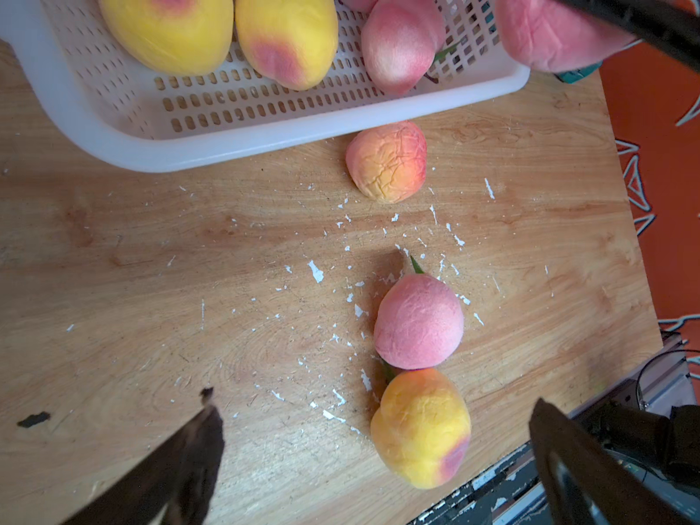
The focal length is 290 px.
### quick check: pixel [245, 28] or pixel [674, 48] closer to cam?
(A) pixel [245, 28] (B) pixel [674, 48]
(B) pixel [674, 48]

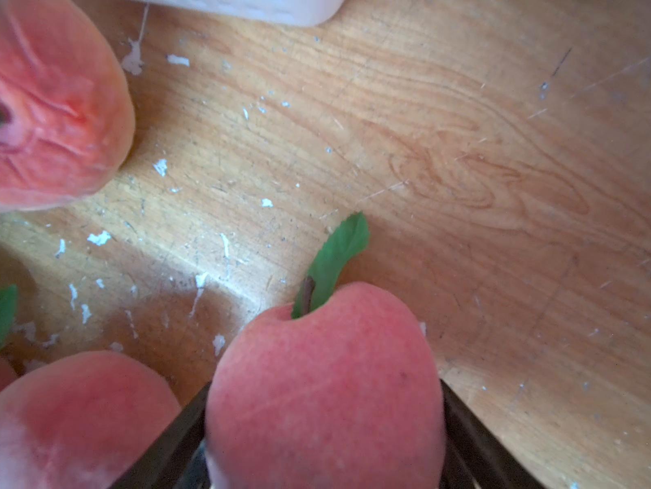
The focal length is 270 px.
### quick check: pixel [105, 364] or pixel [186, 416] closer to cam?
(A) pixel [105, 364] (B) pixel [186, 416]
(B) pixel [186, 416]

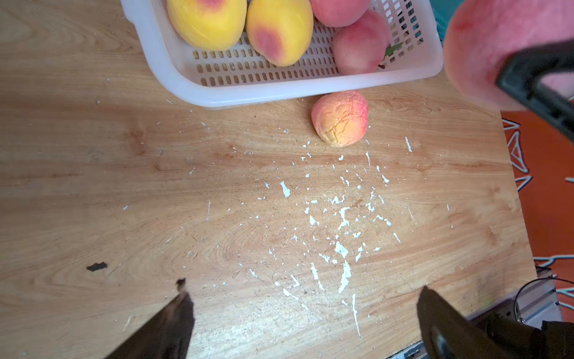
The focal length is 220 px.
### quick check: pixel [69, 97] or pixel [559, 190] closer to cam?
(A) pixel [69, 97] (B) pixel [559, 190]
(A) pixel [69, 97]

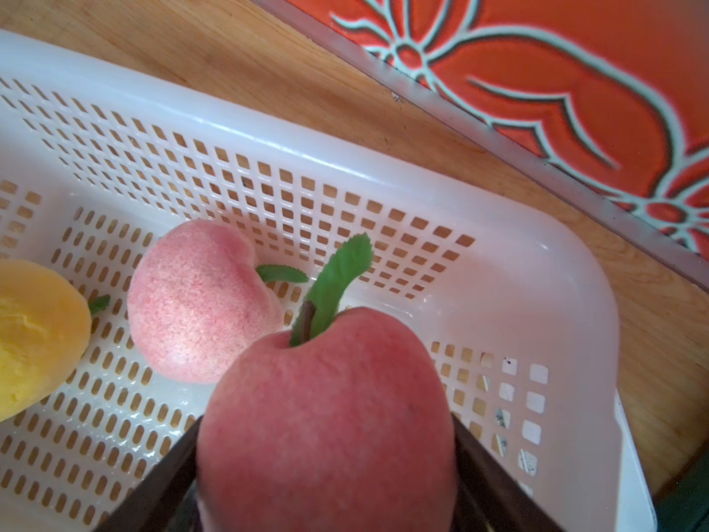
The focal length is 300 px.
### quick check: pixel [406, 178] or pixel [637, 264] closer to cam?
(A) pixel [406, 178] (B) pixel [637, 264]
(A) pixel [406, 178]

